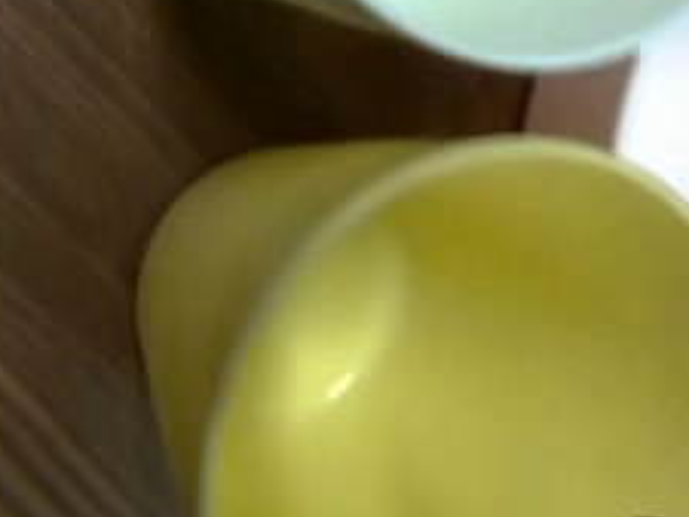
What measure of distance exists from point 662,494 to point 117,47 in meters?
0.113

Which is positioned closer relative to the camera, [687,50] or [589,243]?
[589,243]

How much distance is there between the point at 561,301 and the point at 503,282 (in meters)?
0.015

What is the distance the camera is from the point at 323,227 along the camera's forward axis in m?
0.103

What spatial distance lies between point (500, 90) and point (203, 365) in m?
0.114

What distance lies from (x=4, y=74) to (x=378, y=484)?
0.320 feet

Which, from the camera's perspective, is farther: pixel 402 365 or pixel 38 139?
pixel 402 365

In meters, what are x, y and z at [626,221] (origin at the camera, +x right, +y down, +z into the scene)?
(0.035, -0.005, 0.129)

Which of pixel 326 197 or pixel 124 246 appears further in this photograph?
pixel 124 246

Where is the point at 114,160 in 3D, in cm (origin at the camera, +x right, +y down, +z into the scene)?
(-4.2, -1.8, 17.7)

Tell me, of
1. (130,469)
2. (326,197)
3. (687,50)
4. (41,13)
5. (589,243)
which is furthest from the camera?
(687,50)

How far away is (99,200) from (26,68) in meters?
0.027

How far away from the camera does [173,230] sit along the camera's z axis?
0.168 metres

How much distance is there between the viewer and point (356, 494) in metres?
0.179

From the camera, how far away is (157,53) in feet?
0.577

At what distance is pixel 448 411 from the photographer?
18.3cm

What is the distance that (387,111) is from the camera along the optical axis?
0.196m

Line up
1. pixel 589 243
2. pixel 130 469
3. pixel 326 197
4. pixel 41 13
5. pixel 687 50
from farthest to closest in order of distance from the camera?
pixel 687 50 → pixel 130 469 → pixel 41 13 → pixel 589 243 → pixel 326 197

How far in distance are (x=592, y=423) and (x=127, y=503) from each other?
0.298ft

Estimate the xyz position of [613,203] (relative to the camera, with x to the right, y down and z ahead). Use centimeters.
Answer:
(3.3, -0.7, 12.6)

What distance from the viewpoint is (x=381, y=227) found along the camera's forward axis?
191 mm

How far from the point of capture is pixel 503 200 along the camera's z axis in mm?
146

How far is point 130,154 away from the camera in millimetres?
178
